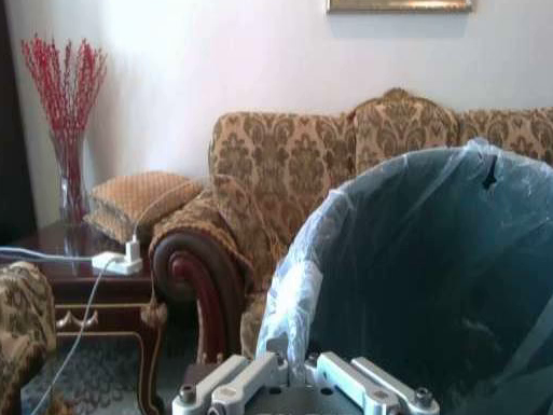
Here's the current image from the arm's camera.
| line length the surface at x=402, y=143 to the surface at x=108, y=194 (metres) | 1.47 |
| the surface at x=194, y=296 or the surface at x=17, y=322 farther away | surface at x=194, y=296 |
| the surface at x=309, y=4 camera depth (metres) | 2.02 |
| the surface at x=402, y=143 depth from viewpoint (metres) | 1.80 |
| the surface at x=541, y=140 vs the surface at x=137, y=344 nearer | surface at x=137, y=344 |
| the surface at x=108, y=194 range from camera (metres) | 1.69 |
